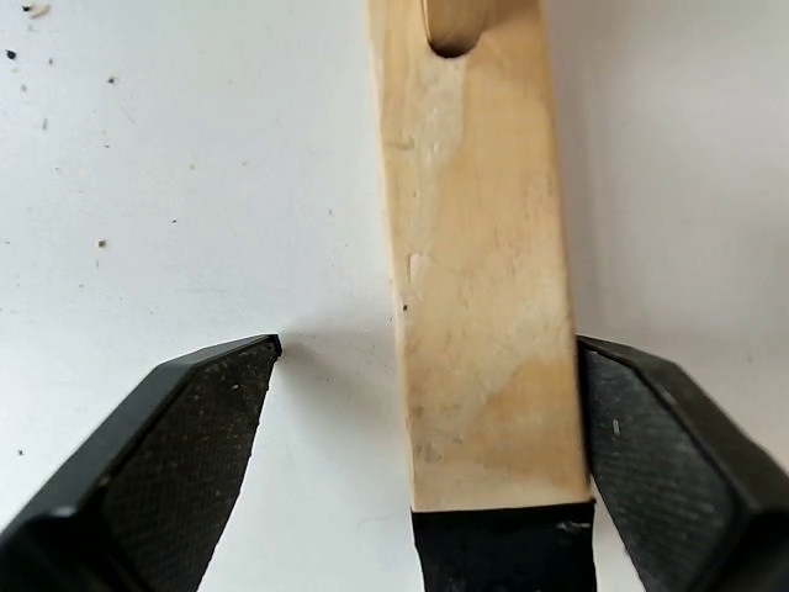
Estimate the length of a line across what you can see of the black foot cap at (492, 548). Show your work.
Real span ≈ 3.7 cm
Edges: (417, 550), (591, 546)
Span in pixels = √((591 - 417)² + (550 - 546)²) = 174 px
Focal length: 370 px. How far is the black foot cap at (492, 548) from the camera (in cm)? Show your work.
Depth = focal length · real span / span in pixels = 370 · 3.7 / 174 = 7.9 cm
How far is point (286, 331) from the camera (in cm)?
10.3
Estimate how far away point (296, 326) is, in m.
0.103
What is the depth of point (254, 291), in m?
0.103
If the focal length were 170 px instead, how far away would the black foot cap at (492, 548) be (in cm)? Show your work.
Depth = focal length · real span / span in pixels = 170 · 3.7 / 174 = 3.6 cm
